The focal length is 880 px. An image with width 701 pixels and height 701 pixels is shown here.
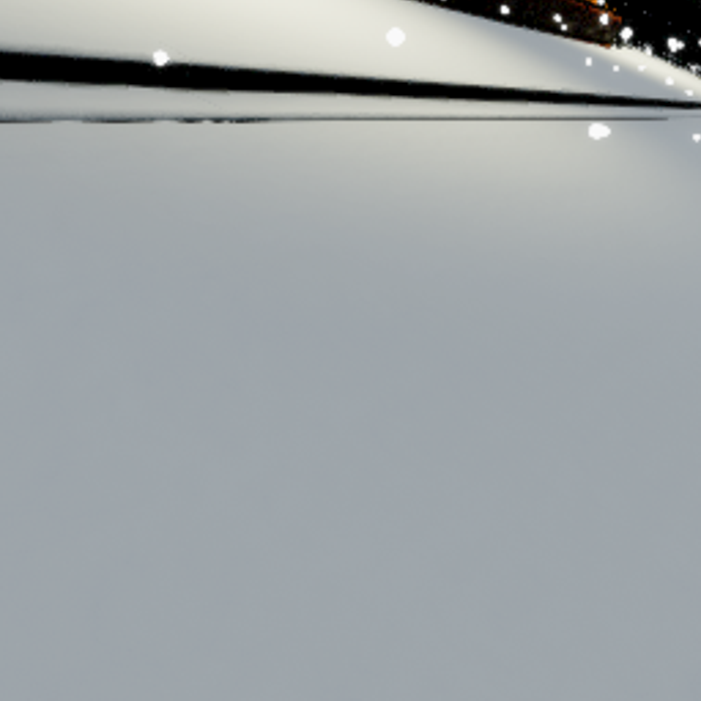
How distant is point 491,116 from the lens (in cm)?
984

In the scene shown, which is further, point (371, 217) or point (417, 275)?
point (371, 217)

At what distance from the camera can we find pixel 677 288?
6347 mm

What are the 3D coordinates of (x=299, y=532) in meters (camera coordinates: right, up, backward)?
(-0.13, -0.55, -2.76)

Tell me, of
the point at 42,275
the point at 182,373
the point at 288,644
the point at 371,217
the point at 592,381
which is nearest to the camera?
the point at 288,644

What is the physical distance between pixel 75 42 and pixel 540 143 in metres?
5.52

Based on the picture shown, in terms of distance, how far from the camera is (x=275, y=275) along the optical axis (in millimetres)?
4358

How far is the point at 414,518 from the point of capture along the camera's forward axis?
2.97m

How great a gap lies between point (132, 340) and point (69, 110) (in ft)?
7.79

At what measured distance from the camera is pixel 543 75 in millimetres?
13452

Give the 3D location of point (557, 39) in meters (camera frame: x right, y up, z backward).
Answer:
(5.28, 7.93, -21.50)

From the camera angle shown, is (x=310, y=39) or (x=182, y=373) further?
(x=310, y=39)

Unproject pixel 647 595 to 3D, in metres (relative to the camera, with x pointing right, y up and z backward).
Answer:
(1.04, -0.86, -2.93)

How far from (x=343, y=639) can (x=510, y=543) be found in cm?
80

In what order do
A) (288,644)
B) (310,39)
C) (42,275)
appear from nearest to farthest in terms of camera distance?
(288,644), (42,275), (310,39)

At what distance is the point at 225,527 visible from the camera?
269 cm

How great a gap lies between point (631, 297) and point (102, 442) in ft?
13.1

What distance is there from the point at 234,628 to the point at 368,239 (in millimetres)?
3177

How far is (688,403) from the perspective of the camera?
4.46 metres

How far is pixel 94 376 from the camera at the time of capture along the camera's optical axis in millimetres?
3191

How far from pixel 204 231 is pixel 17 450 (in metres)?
2.01

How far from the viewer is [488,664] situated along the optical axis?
2464 mm

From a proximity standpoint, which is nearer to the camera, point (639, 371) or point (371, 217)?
point (639, 371)
